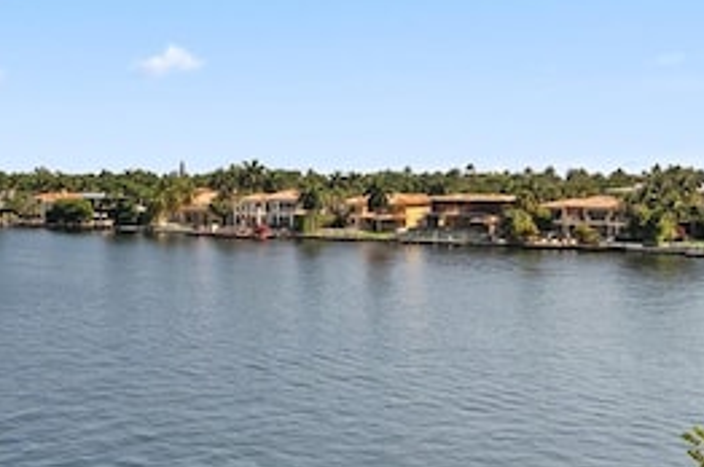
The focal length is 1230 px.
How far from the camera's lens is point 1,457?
32705mm

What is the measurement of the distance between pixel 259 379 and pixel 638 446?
15.5m

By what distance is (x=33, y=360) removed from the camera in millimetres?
50067

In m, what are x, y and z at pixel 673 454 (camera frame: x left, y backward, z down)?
(-8.87, -35.89, 6.18)

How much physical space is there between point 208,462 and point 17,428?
23.8ft

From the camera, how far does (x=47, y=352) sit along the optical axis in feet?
172

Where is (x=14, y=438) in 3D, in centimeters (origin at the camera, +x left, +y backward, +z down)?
(979, -3506, 598)

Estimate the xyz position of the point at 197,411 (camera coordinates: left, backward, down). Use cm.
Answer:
(507, -3997, 582)

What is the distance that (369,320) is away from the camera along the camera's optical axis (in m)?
65.9

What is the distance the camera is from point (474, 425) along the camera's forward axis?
39003 mm

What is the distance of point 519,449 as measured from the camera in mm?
35654

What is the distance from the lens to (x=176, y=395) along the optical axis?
141 feet

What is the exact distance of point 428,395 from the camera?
43.9 m

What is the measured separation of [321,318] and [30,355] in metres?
19.9

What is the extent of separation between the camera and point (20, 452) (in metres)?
33.5
